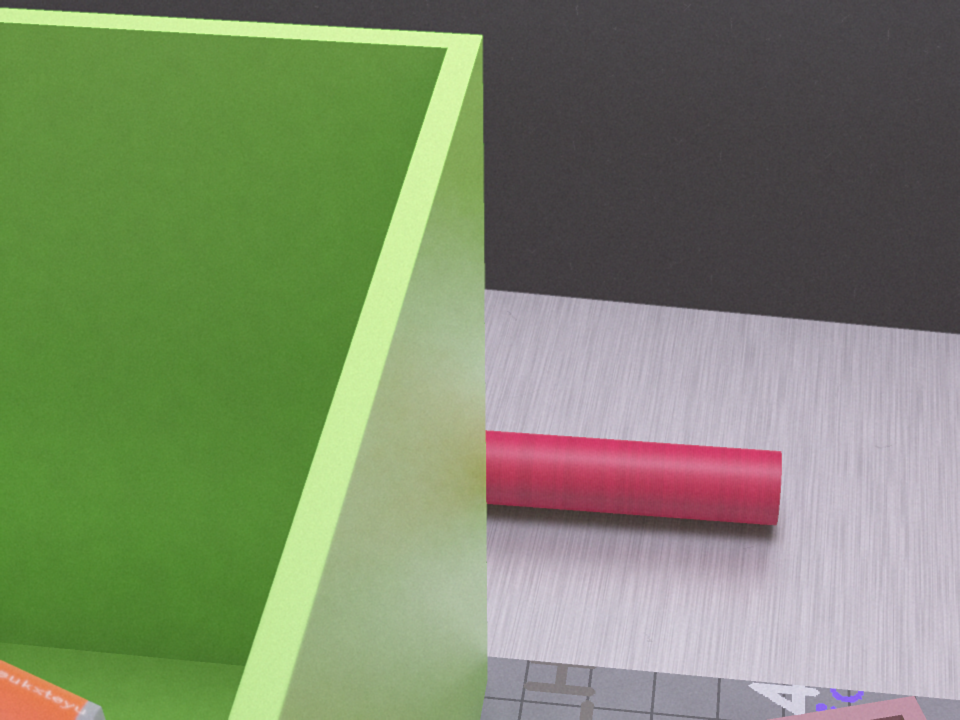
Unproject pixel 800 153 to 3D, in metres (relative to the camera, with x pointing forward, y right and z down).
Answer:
(0.862, 0.144, -0.093)

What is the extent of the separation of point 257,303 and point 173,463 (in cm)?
6.5

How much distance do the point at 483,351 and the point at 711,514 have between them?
6.14 inches

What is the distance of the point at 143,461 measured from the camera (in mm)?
550

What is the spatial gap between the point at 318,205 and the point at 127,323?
69mm

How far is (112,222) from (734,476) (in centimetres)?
23.6

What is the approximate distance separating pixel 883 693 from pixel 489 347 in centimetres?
21.7

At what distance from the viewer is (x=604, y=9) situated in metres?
0.837

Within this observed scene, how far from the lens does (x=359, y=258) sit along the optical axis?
0.498 m

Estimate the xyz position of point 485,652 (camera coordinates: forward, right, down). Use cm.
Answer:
(58.1, 0.2, 8.8)

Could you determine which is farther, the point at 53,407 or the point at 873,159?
the point at 873,159

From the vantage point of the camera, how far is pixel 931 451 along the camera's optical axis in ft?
2.234

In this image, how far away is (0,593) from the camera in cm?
59.1

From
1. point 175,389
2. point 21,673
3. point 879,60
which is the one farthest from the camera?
point 879,60

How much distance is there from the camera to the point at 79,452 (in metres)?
0.551

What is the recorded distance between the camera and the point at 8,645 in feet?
1.978

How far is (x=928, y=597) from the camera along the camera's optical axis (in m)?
0.621

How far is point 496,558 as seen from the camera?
0.638m

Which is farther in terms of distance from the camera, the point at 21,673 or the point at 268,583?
the point at 268,583

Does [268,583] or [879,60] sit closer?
[268,583]

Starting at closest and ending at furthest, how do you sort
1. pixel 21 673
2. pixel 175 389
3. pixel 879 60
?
pixel 21 673
pixel 175 389
pixel 879 60

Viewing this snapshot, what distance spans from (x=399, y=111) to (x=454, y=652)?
141 mm

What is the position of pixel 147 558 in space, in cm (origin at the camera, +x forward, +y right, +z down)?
(57.3, -9.9, 5.9)
